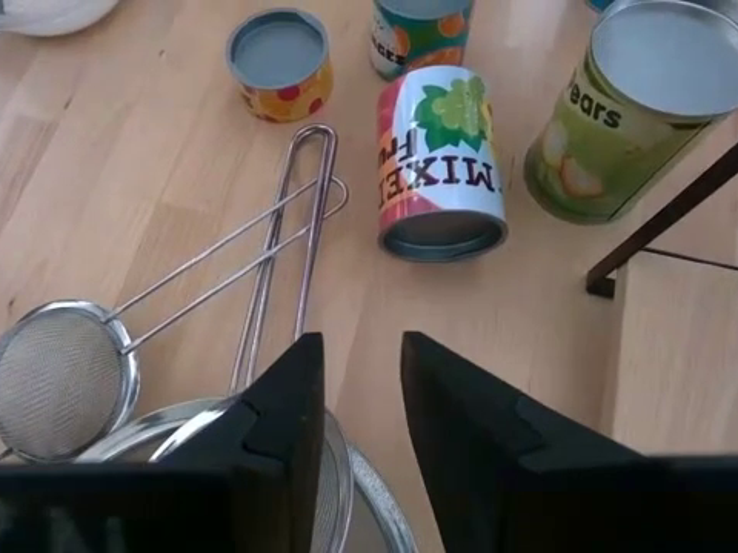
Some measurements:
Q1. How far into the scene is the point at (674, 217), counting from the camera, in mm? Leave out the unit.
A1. 206

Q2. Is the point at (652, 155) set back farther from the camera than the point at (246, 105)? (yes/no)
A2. No

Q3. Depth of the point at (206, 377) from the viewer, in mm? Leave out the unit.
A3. 264

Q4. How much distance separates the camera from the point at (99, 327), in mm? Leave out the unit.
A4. 237

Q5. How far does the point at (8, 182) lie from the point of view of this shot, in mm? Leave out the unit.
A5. 308

